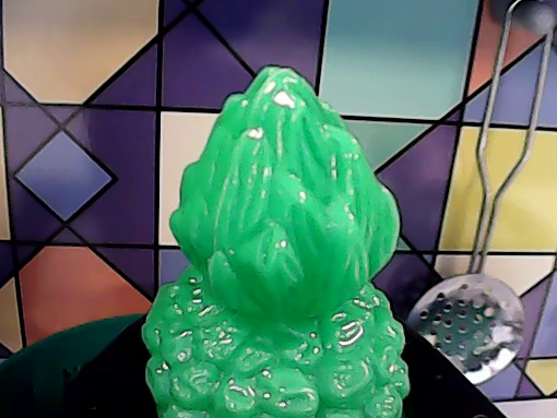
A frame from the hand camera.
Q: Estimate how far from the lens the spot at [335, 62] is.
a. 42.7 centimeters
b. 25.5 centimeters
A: b
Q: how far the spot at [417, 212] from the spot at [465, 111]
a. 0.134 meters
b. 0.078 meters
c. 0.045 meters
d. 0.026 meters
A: c
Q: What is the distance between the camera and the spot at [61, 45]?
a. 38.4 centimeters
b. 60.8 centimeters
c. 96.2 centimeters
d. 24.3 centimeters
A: d
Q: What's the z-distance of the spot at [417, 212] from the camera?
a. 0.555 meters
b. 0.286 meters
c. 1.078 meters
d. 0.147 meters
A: b
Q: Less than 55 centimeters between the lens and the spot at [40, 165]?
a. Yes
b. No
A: a
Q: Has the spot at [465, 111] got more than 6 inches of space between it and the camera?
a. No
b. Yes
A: b
